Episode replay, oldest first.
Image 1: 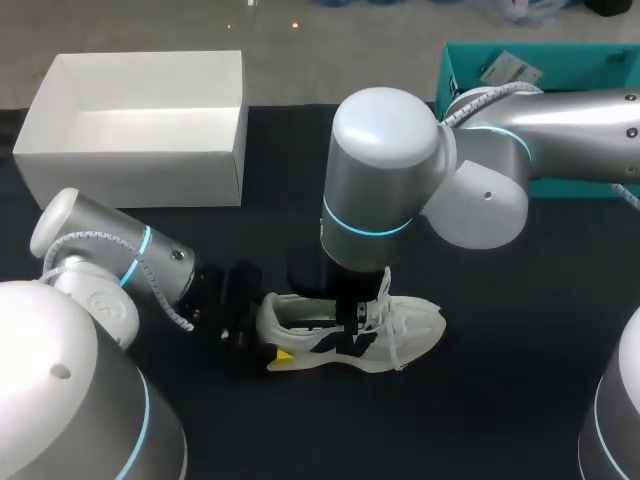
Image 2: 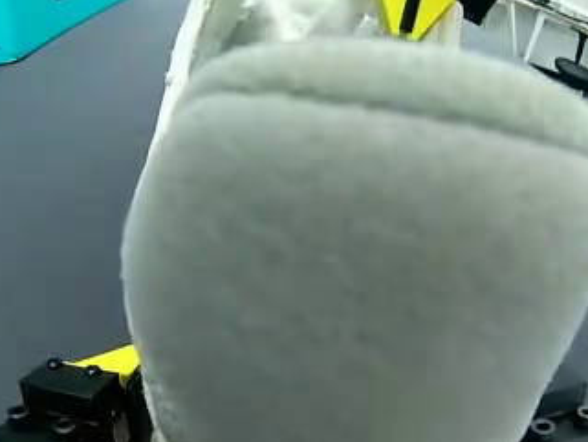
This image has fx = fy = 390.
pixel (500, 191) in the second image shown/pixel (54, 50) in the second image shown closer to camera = pixel (500, 191) in the second image shown
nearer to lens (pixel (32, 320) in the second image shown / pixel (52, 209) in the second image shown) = pixel (32, 320) in the second image shown
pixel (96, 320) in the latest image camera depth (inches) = 5.3
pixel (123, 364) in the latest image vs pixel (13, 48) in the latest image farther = pixel (13, 48) in the latest image
